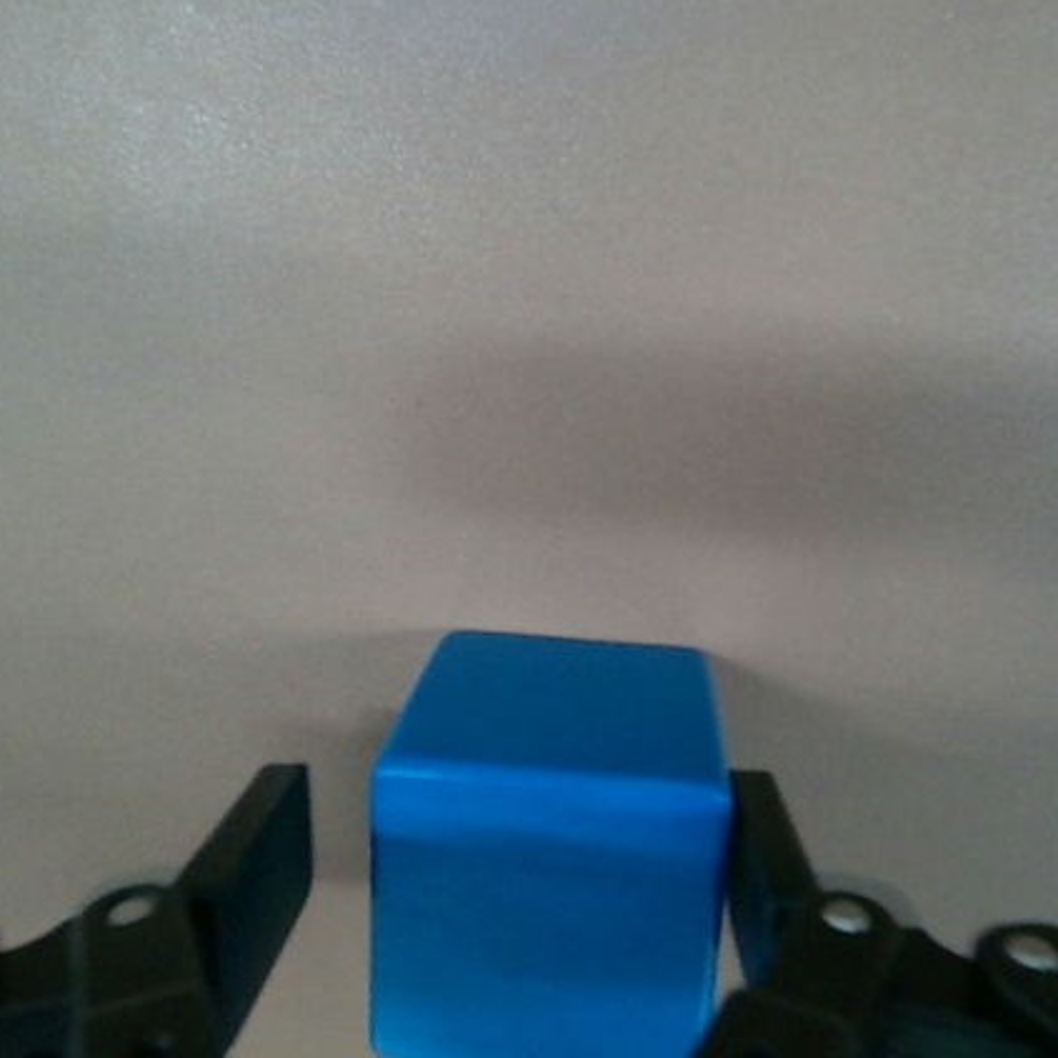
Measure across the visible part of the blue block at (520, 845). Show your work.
True size ≈ 4.8 cm
Edges: (373, 844), (723, 848)
Apparent size = √((723 - 373)² + (848 - 844)²) = 350 px
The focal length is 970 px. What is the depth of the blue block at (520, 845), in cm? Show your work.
Distance = focal length × true size / apparent size = 970 × 4.8 / 350 = 13.3 cm
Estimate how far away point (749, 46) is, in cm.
15.4
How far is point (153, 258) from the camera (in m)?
0.163
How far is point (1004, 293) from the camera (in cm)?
16.0
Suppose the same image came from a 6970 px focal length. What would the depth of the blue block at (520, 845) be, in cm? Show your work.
Distance = focal length × true size / apparent size = 6970 × 4.8 / 350 = 95.6 cm
